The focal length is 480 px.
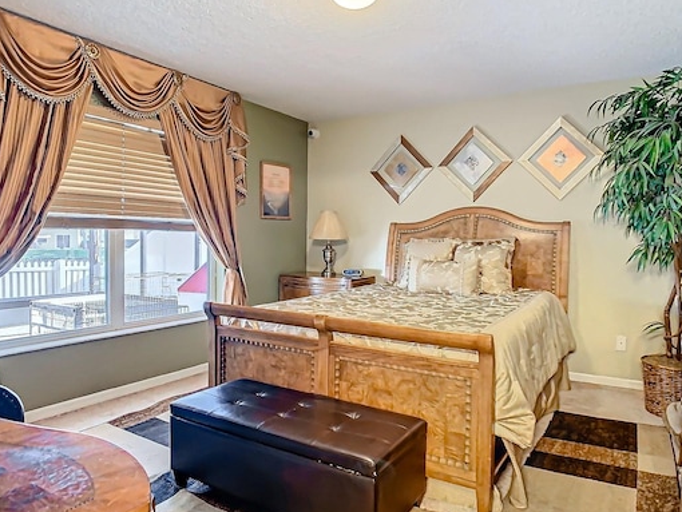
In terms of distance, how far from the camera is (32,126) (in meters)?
2.86

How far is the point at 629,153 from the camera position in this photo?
3.09 metres

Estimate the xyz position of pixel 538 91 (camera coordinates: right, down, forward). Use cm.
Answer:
(169, -141, 402)

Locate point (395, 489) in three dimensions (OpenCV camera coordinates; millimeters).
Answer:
(202, 868, 1802)

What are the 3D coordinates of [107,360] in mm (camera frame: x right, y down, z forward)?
(-1692, 754, 3531)

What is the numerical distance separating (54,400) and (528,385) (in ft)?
9.69

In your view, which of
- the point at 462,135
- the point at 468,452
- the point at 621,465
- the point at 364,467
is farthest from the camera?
the point at 462,135

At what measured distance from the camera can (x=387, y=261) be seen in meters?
4.74

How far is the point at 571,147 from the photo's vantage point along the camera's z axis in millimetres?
3898

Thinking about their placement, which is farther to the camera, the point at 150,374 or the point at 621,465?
the point at 150,374

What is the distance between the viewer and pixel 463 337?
6.57 ft

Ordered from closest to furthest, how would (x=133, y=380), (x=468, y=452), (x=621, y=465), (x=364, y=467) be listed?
(x=364, y=467) < (x=468, y=452) < (x=621, y=465) < (x=133, y=380)

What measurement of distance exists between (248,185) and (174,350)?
5.36 feet

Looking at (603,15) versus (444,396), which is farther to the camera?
(603,15)

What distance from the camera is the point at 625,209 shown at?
3.28m

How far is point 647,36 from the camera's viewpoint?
2890 millimetres

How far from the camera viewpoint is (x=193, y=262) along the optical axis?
4.33m

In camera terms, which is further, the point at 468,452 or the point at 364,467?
the point at 468,452

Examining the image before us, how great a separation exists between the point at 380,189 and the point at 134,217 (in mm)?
2361

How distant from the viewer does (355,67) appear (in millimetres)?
3513

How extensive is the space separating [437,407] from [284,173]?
11.2ft

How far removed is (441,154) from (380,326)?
274 centimetres

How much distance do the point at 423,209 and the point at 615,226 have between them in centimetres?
165
